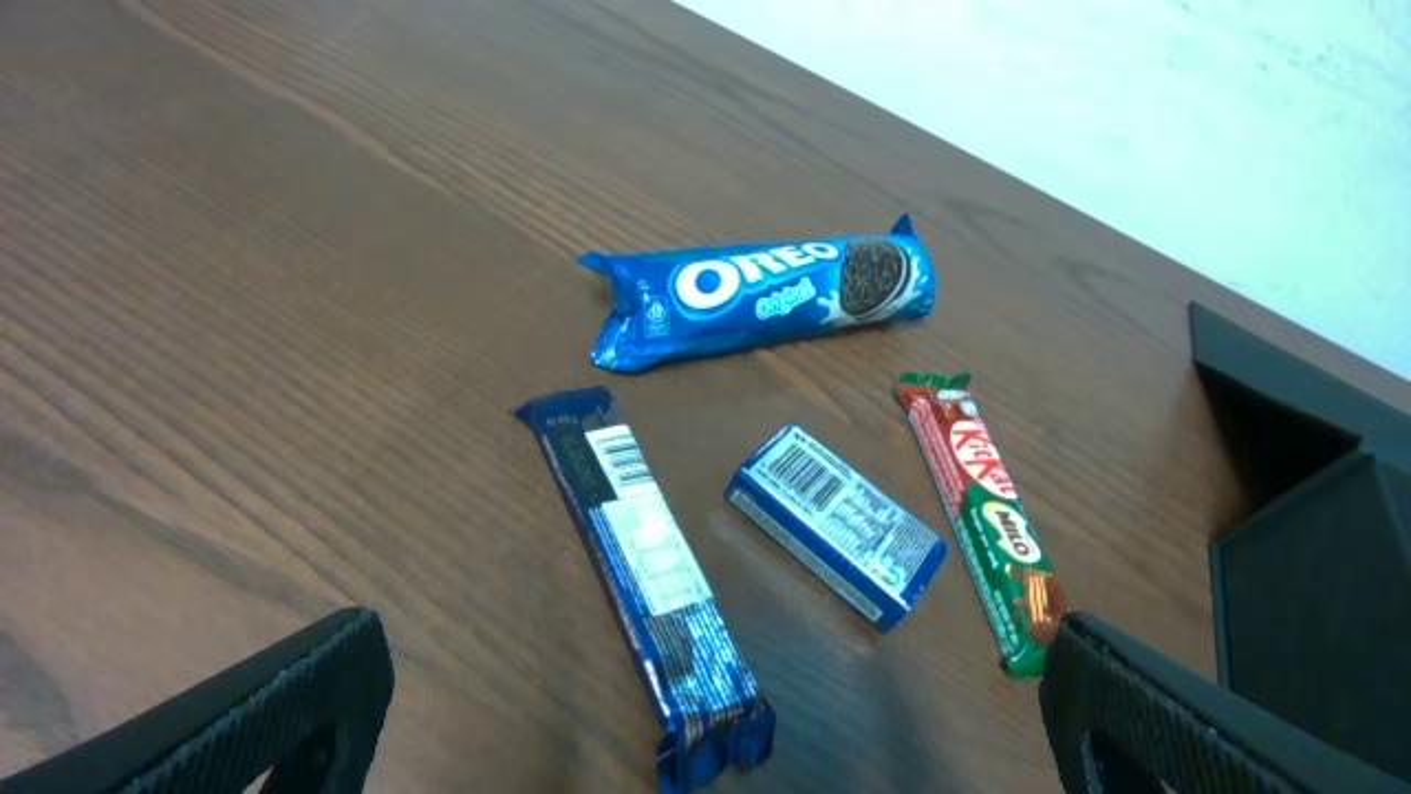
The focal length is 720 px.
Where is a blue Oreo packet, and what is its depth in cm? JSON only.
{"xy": [722, 298], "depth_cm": 29.9}
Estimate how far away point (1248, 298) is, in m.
0.558
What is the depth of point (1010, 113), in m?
0.561
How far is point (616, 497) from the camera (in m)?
0.240
